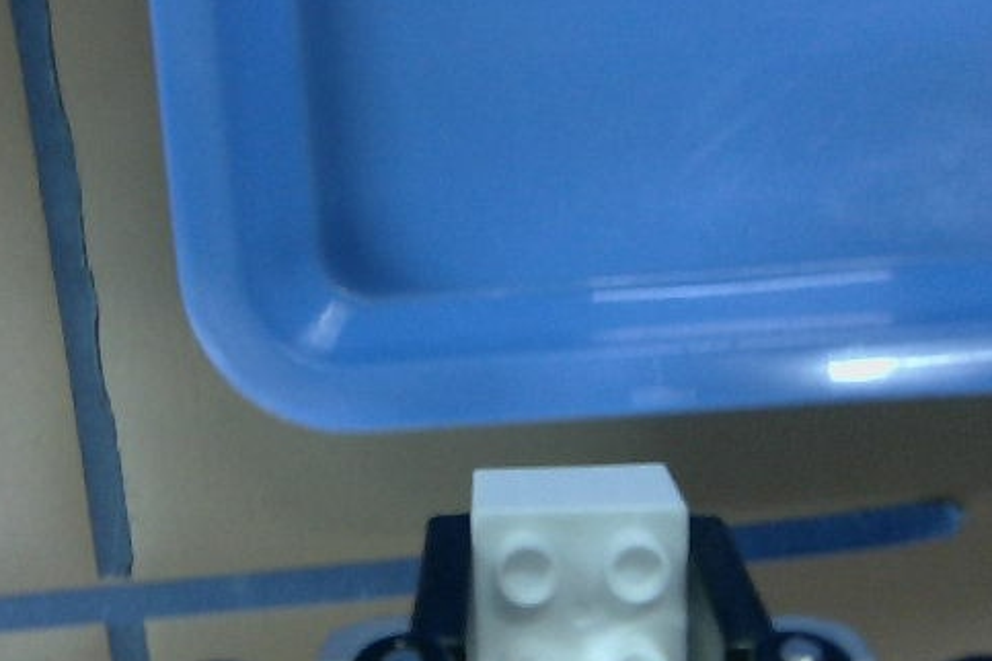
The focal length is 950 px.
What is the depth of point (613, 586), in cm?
13.6
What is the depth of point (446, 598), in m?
0.13
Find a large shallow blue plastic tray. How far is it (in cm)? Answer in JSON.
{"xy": [617, 68], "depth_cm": 22.8}
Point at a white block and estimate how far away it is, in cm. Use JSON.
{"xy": [580, 549], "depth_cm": 13.6}
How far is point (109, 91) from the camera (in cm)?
23.4
